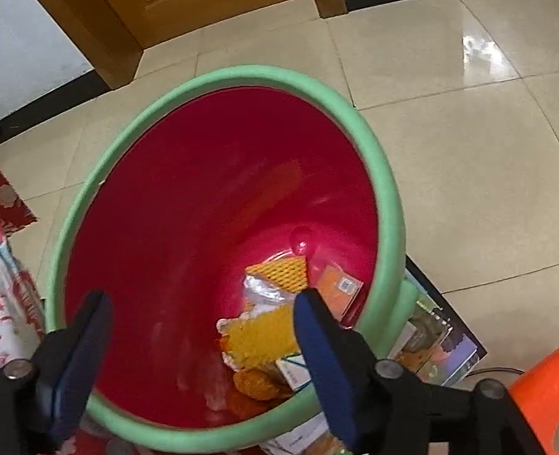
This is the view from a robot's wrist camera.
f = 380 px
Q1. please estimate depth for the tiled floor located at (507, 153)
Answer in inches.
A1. Approximately 29.2 in.

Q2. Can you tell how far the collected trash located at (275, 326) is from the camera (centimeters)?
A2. Approximately 33.6 cm.

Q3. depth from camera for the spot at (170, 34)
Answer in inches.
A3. Approximately 54.8 in.

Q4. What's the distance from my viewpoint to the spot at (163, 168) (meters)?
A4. Approximately 0.303 m.

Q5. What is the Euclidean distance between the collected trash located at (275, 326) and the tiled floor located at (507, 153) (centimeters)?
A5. Approximately 71.5 cm.

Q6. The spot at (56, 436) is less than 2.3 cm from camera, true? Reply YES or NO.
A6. NO.

